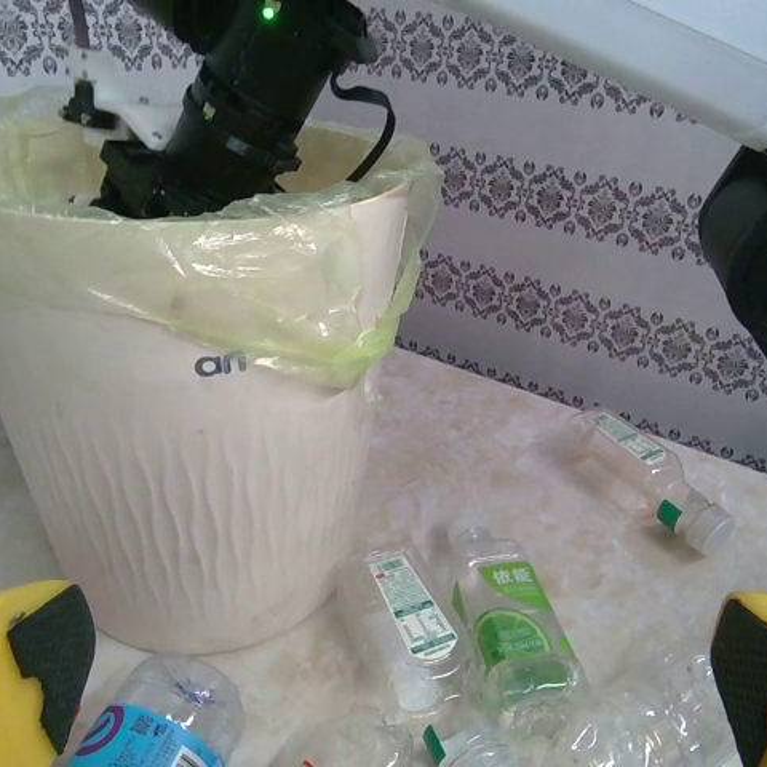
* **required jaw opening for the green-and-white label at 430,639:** 1.1 in
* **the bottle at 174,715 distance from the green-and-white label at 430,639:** 5.7 in
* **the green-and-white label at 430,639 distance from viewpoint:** 14.6 in
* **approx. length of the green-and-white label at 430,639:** 3.0 in
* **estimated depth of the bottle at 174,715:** 12.3 in
